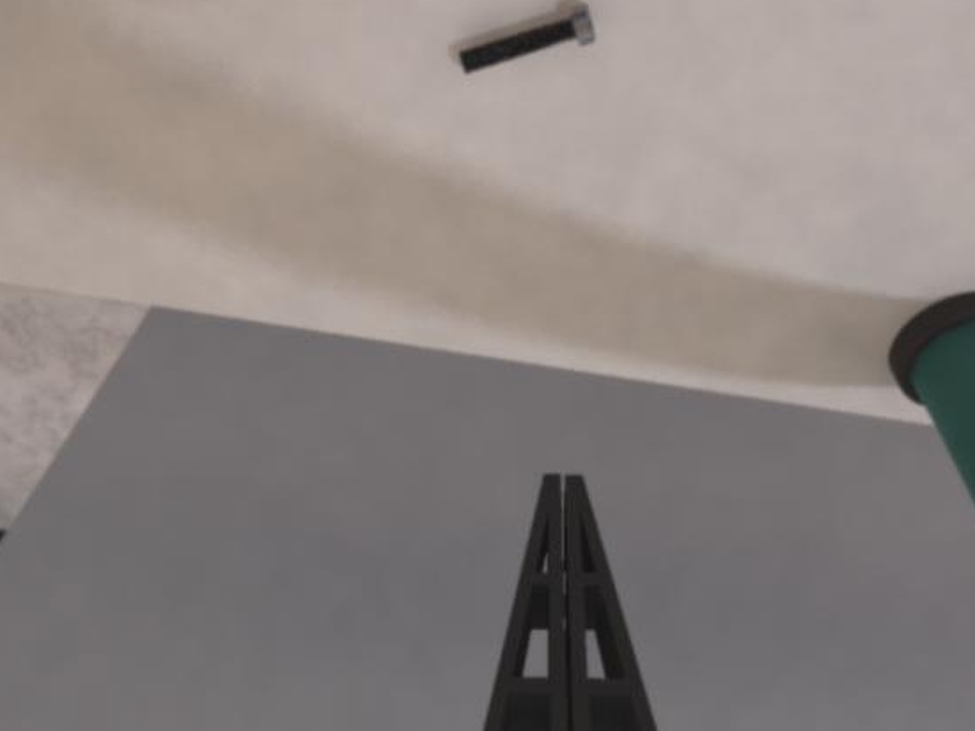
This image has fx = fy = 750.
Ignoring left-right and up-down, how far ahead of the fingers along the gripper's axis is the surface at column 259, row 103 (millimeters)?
291 mm.

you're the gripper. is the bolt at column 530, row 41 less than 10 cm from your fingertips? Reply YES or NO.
NO.

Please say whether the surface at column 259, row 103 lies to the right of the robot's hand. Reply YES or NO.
NO.

